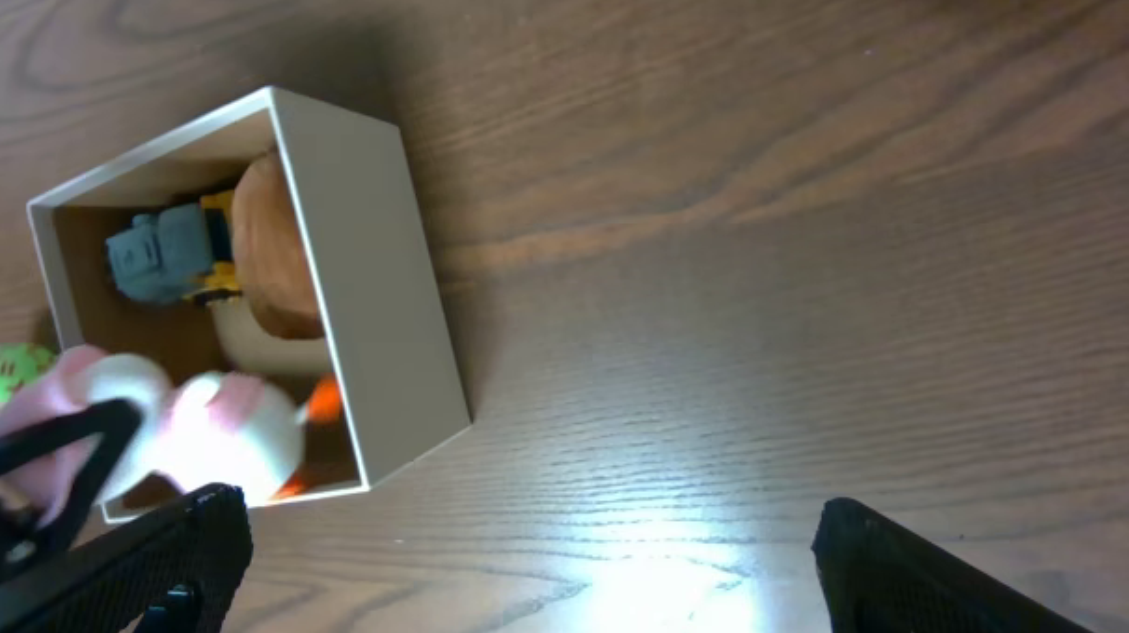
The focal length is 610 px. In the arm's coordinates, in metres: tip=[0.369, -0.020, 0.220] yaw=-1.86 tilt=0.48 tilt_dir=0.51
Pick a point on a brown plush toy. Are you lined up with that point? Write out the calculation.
Brown plush toy: pixel (265, 235)
Spot straight below the gripper: (690, 344)
Offset right in the image ≈ -0.198 m
Offset up in the image ≈ 0.055 m
Image right, in the arm's axes = (cos(yaw), sin(yaw)) = (cos(-1.86), sin(-1.86)) = (-0.285, -0.958)
Image up, in the arm's axes = (-sin(yaw), cos(yaw)) = (0.958, -0.285)
Move = offset right × image right + offset up × image up = -0.198 × (-0.285, -0.958) + 0.055 × (0.958, -0.285) = (0.109, 0.174) m
Goal = tip + move = (0.369, -0.020) + (0.109, 0.174) = (0.478, 0.154) m
Distance to move = √(0.109² + 0.174²) = 0.205 m
Lined up (within 0.02 m)? 0.205 ≥ 0.02, so no
